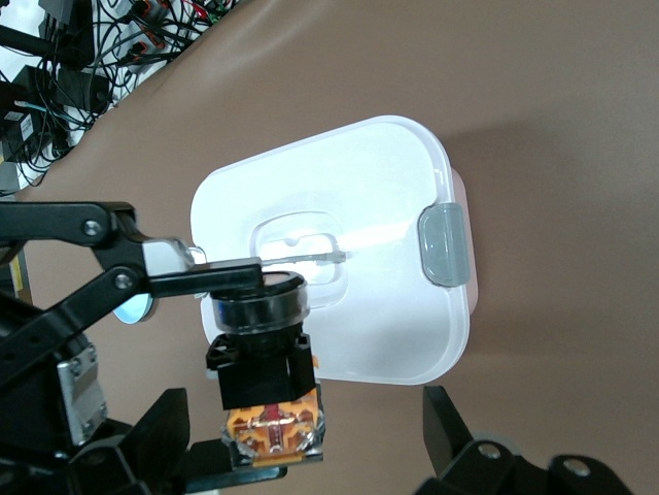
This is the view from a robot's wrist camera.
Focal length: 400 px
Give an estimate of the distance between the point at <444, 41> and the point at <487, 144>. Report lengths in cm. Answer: Between the point at <444, 41> and the point at <487, 144>, the distance is 13.3 cm.
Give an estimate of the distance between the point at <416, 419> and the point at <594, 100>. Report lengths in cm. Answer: Between the point at <416, 419> and the point at <594, 100>, the distance is 40.4 cm.
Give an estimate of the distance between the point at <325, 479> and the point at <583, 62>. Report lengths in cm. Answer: Between the point at <325, 479> and the point at <583, 62>, the distance is 61.5 cm.
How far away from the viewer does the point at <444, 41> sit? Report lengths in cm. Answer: The z-distance from the camera to the point at <444, 41> is 45.7 cm.
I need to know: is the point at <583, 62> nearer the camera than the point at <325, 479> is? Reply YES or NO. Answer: YES
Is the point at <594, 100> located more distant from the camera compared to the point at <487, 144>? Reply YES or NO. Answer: NO
